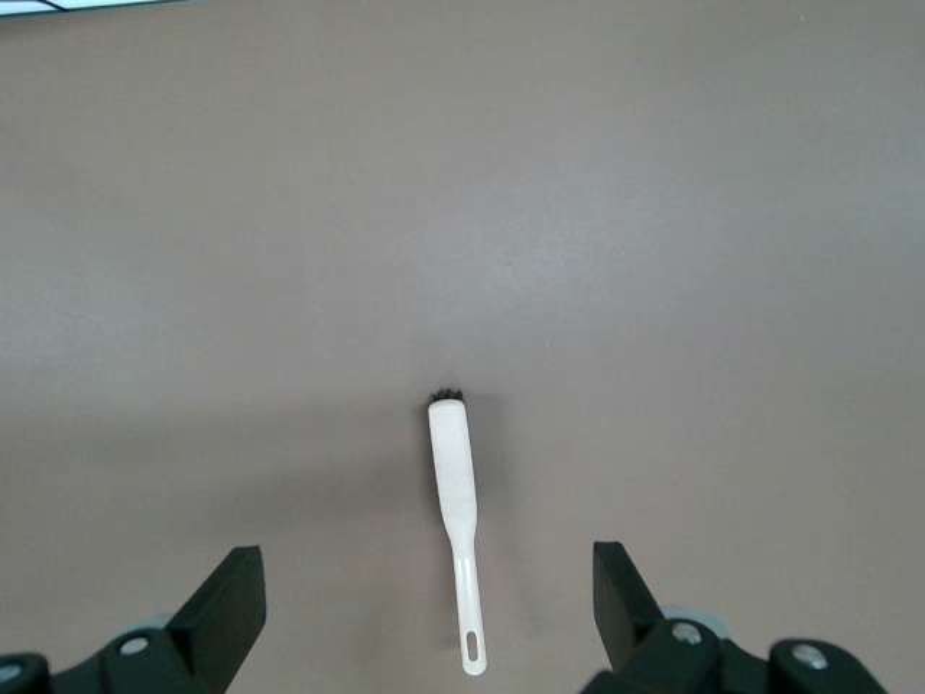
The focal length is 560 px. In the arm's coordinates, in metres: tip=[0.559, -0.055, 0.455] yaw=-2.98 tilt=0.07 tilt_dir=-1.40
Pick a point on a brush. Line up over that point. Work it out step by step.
Brush: at (448, 420)
Where the gripper would land: (453, 384)
Gap right in the image ≈ -0.004 m
Gap up in the image ≈ -0.032 m
Image right, in the arm's axes = (cos(yaw), sin(yaw)) = (cos(-2.98), sin(-2.98)) = (-0.987, -0.161)
Image up, in the arm's axes = (-sin(yaw), cos(yaw)) = (0.161, -0.987)
Move = gap right * image right + gap up * image up = -0.004 * (-0.987, -0.161) + (-0.032) * (0.161, -0.987) = (-0.001, 0.032) m
Goal = tip + move = (0.559, -0.055) + (-0.001, 0.032) = (0.558, -0.023) m
Length of the move = sqrt((-0.001)^2 + 0.032^2) = 0.032 m
Lined up to begin with (within 0.02 m)? 0.032 >= 0.02, so no
